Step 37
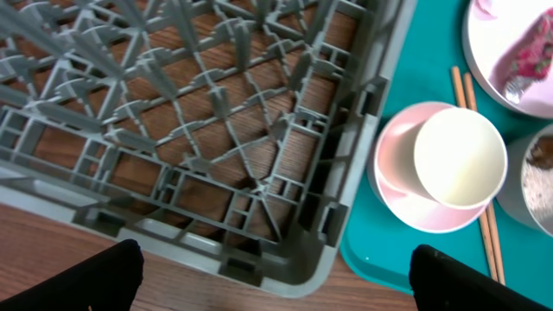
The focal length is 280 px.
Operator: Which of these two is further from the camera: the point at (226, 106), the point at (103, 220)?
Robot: The point at (226, 106)
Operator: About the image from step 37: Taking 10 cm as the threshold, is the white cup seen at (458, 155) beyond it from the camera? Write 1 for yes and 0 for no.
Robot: 1
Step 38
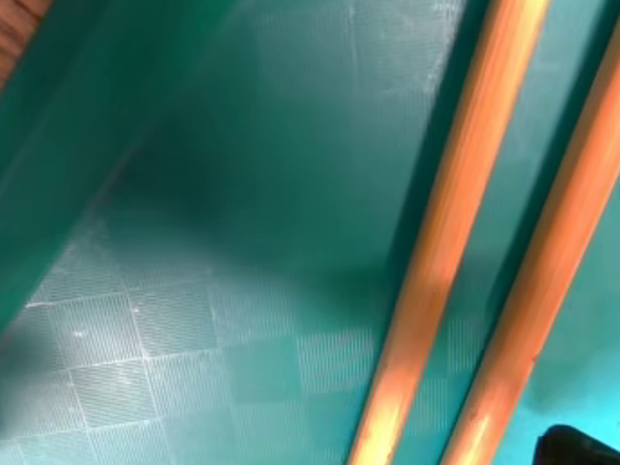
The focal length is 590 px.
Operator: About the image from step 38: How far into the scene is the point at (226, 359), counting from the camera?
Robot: 9.6 cm
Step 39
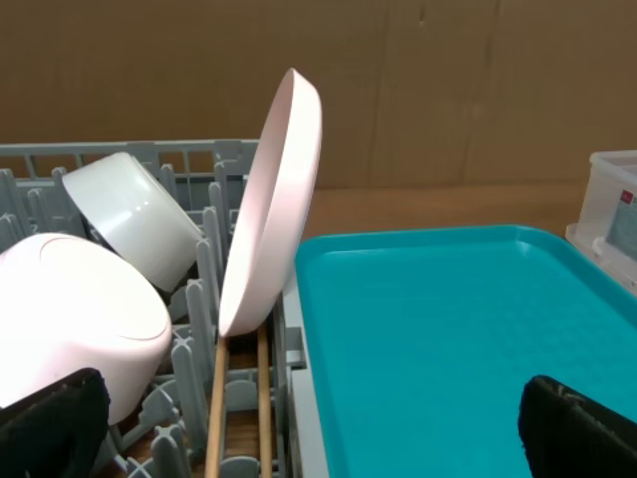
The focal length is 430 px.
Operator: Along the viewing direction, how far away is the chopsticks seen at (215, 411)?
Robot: 25.1 cm
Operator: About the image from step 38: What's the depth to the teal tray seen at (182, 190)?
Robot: 8.4 cm
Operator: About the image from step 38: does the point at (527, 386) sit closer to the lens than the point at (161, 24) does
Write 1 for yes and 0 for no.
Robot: 0
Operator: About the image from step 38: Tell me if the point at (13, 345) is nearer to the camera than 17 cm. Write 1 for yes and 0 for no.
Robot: 1
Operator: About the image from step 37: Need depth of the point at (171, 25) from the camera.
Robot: 28.5 cm
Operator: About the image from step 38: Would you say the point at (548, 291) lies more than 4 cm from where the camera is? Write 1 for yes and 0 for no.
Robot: 1
